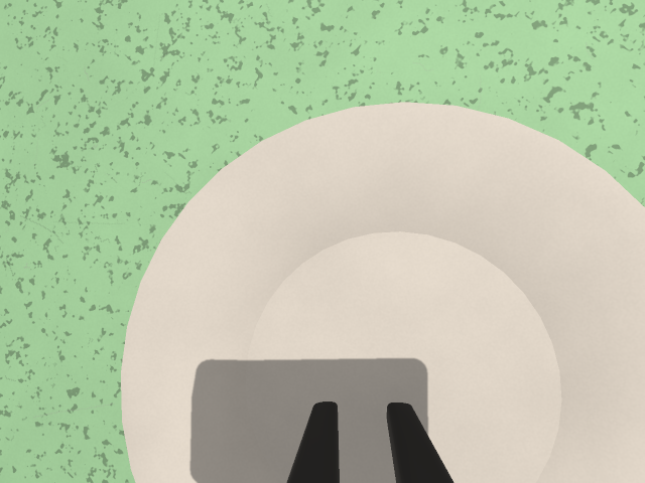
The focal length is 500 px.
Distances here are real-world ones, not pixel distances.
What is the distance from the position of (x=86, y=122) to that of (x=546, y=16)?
15.1 centimetres

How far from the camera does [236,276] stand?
0.149m

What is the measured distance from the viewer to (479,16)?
0.491 feet

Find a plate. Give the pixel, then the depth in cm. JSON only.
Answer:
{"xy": [395, 305], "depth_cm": 14.6}

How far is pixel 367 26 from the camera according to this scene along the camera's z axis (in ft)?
0.510

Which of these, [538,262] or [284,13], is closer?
[538,262]

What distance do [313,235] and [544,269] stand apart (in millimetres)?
65

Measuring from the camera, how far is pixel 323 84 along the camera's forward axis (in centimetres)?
15.7

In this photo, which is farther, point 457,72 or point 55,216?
point 55,216

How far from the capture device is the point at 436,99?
0.495 feet

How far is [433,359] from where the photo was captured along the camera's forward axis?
0.144 meters

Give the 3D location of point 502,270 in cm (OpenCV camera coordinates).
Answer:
(5.1, 0.8, 14.1)

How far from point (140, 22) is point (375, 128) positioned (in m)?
0.092

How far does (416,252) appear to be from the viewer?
0.146 meters

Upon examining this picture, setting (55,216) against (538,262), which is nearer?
(538,262)

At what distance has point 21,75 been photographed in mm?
176

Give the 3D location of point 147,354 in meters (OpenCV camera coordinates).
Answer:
(-0.052, 0.034, 0.149)

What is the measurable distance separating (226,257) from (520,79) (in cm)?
10.2
